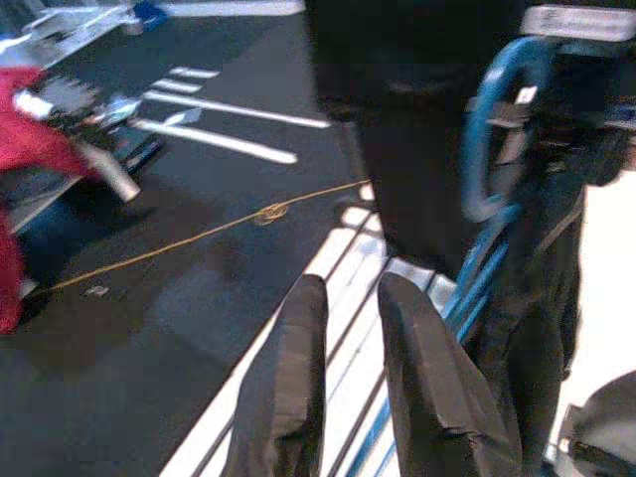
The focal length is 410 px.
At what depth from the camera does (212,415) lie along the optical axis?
2.886ft

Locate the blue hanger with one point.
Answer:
[477, 135]

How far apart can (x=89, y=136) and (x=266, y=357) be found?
116.7cm

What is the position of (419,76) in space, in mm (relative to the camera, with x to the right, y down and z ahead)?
(122, -201, 496)

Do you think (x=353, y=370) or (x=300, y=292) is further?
(x=353, y=370)

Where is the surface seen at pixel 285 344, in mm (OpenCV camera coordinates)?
(-6, 18, 70)

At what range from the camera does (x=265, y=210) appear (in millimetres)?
1239

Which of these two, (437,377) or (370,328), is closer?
(437,377)

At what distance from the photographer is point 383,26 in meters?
0.480

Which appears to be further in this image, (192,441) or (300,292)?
(192,441)

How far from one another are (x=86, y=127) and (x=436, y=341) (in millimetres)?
1180

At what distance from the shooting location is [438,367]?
6.6 cm

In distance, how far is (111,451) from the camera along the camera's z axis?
86.9 centimetres

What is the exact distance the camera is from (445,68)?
1.527 feet

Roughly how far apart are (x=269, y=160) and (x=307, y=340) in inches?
53.66

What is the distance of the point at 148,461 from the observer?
843 mm

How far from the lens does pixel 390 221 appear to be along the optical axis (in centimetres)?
87.8

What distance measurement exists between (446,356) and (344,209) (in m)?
1.030
